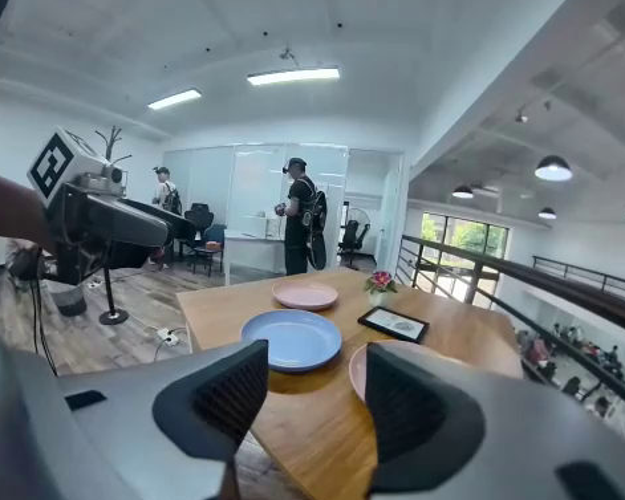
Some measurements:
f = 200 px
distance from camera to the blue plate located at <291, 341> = 0.47 meters
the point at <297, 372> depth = 0.38 meters
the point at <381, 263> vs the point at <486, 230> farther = the point at <486, 230>
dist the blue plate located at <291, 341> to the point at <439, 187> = 5.65 meters
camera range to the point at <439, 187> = 4.60 meters
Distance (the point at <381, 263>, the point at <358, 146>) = 2.02 meters
